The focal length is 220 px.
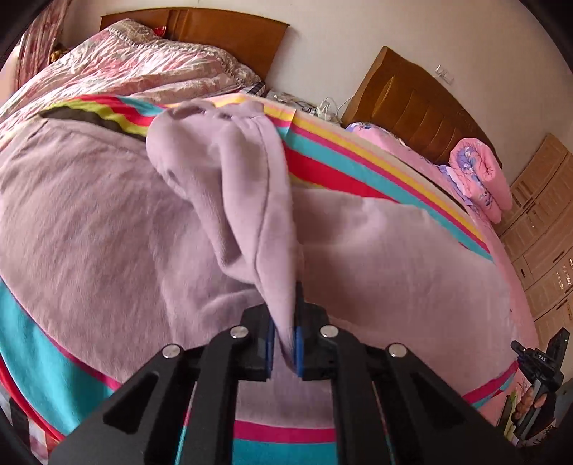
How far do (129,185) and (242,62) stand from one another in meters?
1.384

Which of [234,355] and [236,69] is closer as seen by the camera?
[234,355]

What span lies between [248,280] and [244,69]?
1.342 metres

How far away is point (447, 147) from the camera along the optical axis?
1.274 meters

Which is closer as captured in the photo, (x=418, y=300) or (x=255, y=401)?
(x=255, y=401)

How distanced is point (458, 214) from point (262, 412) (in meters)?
0.662

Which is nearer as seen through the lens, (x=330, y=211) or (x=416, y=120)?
(x=330, y=211)

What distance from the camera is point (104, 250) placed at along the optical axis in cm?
10.5

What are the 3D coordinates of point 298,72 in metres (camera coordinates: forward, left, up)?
(1.146, -0.082, 1.059)

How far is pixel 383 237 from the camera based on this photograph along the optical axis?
21.0 centimetres

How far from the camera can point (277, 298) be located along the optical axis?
4.14 inches

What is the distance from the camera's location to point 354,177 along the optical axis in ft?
1.027

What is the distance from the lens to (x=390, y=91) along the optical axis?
1.065 m

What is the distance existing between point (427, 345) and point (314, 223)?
15.5cm

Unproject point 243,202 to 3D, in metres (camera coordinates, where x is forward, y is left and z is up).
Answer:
(0.145, 0.028, 0.022)

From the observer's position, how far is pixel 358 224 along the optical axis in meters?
0.213

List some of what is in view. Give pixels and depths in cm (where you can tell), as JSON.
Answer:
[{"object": "pink patterned quilt", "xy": [136, 60]}, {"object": "wooden headboard", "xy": [412, 103], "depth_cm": 110.1}, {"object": "striped blanket", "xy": [358, 161], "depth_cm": 36.1}, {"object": "rolled pink quilt", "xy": [480, 175]}]

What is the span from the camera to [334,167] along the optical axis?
306 mm
